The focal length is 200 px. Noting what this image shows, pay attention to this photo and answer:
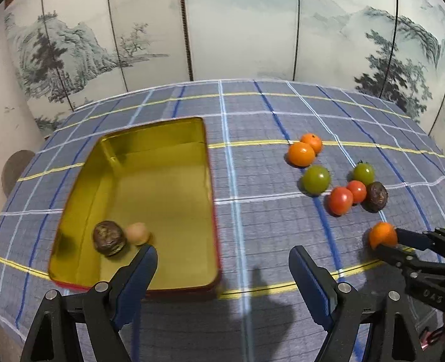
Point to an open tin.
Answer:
(208, 182)

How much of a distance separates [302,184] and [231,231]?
0.116 m

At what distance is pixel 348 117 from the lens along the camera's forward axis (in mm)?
382

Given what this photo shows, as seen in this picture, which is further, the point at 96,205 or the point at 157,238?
the point at 96,205

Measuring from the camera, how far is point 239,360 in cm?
11.1

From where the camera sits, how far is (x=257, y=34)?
671 mm

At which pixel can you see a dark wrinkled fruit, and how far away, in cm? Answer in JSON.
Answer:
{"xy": [109, 237], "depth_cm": 17.4}

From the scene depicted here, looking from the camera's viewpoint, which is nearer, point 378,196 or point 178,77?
point 378,196

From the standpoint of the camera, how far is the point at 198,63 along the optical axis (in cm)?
77.7

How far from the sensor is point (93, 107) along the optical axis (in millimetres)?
507

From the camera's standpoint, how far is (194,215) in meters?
0.218

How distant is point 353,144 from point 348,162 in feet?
0.230

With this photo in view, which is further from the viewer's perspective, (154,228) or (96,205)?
(96,205)

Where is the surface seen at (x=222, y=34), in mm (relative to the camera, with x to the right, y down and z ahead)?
(2, -644, 675)

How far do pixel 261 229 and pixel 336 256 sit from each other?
9.1 centimetres

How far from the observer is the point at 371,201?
0.196 meters

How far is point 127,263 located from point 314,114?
0.437 meters

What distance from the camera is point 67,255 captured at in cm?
15.4

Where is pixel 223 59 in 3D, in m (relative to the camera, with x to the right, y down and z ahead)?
(0.005, -0.558, 0.768)
